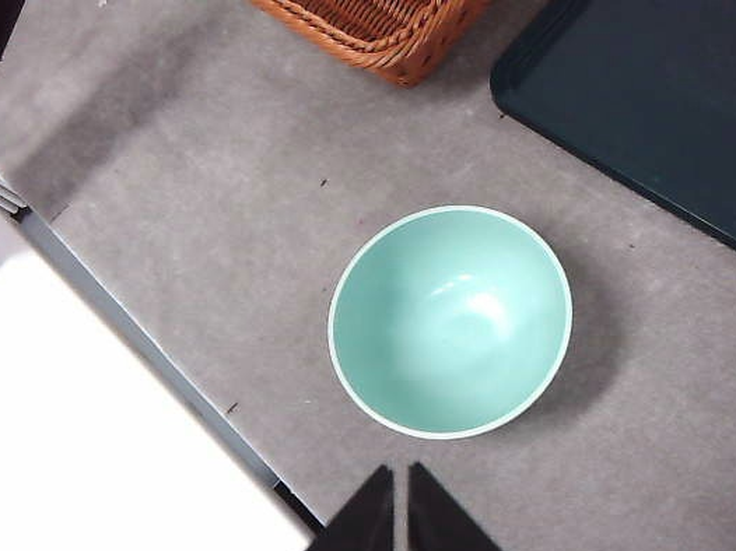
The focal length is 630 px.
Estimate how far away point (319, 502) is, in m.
0.351
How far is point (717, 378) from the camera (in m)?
0.315
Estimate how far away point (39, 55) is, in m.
0.547
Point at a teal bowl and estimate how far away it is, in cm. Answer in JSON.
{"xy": [449, 322], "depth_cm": 35.8}
